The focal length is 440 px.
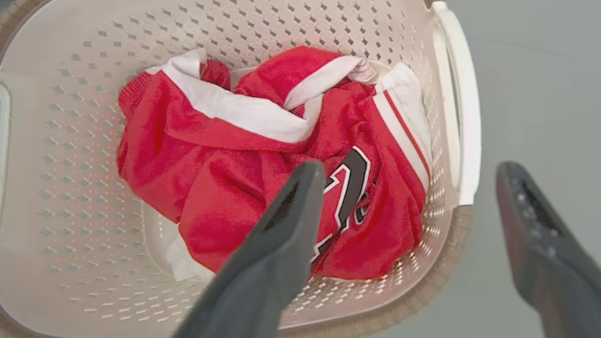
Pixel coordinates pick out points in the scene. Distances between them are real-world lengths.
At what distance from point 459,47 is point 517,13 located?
8.71 inches

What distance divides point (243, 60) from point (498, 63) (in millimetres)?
238

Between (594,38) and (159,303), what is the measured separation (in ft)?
1.409

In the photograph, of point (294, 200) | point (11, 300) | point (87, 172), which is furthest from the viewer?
point (87, 172)

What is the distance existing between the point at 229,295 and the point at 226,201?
0.254 m

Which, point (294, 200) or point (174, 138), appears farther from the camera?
point (174, 138)

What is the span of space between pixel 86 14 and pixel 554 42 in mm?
385

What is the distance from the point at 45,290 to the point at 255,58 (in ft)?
0.776

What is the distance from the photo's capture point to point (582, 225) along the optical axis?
325 millimetres

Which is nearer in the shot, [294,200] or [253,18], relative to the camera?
[294,200]

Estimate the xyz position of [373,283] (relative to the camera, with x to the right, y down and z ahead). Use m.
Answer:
(0.051, 0.081, 0.306)

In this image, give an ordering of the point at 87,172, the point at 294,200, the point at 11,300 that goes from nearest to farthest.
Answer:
the point at 294,200
the point at 11,300
the point at 87,172

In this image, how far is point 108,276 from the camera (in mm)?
365

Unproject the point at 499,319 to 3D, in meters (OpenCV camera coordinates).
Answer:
(0.162, 0.126, 0.338)

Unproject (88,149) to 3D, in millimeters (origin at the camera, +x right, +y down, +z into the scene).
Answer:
(-167, -17, 391)

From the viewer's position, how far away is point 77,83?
0.374m

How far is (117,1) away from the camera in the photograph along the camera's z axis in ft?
1.092

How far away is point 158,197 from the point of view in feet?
1.237

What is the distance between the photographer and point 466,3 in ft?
1.288

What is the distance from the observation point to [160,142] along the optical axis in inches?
14.70

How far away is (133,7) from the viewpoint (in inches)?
13.44

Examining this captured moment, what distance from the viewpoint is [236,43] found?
39.3cm

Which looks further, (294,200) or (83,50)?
(83,50)
